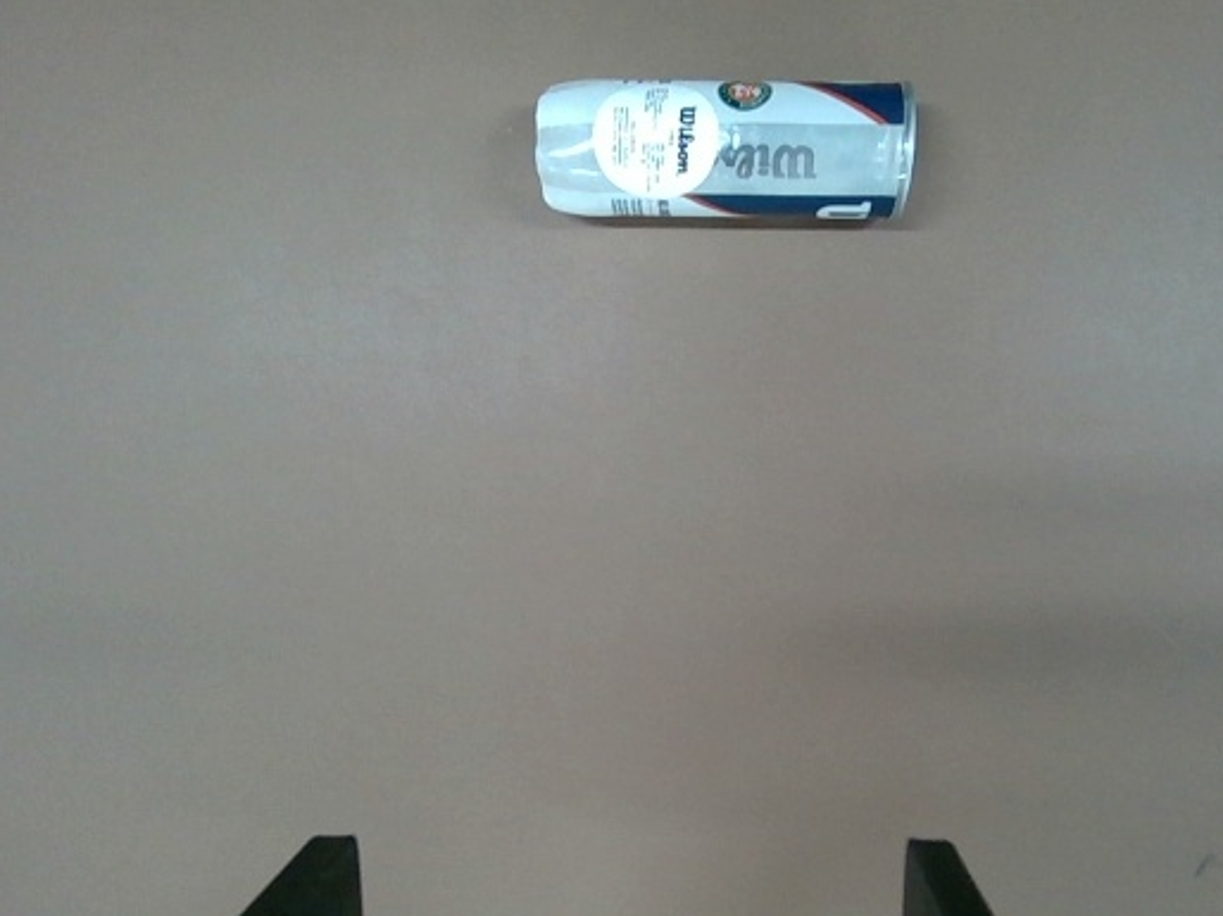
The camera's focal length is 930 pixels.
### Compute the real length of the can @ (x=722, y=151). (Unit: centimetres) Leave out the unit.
21.0

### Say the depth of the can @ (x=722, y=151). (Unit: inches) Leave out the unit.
20.0

